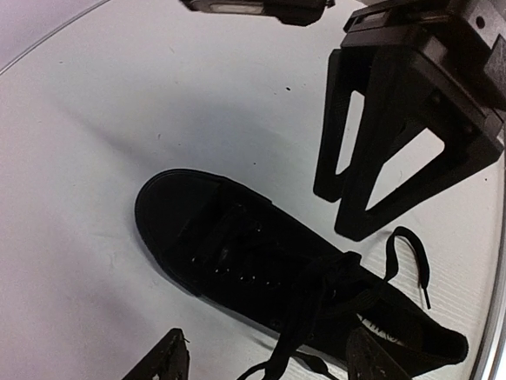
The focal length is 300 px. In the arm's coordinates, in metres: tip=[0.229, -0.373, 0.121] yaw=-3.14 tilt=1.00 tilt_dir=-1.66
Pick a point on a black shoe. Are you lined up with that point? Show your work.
Black shoe: at (215, 235)
Where the gripper would land if it went straight down: (248, 346)
Gap right in the image ~ -0.027 m
Gap up in the image ~ 0.067 m
Image right, in the arm's axes = (cos(yaw), sin(yaw)) = (cos(-3.14), sin(-3.14)) = (-1.000, -0.002)
Image up, in the arm's axes = (-sin(yaw), cos(yaw)) = (0.002, -1.000)
Move = gap right * image right + gap up * image up = -0.027 * (-1.000, -0.002) + 0.067 * (0.002, -1.000) = (0.027, -0.067) m
Target = tip + move = (0.229, -0.373) + (0.027, -0.067) = (0.256, -0.440) m
Length of the move = sqrt(0.027**2 + (-0.067)**2) = 0.072 m
Lined up (within 0.02 m)? 0.072 >= 0.02, so no
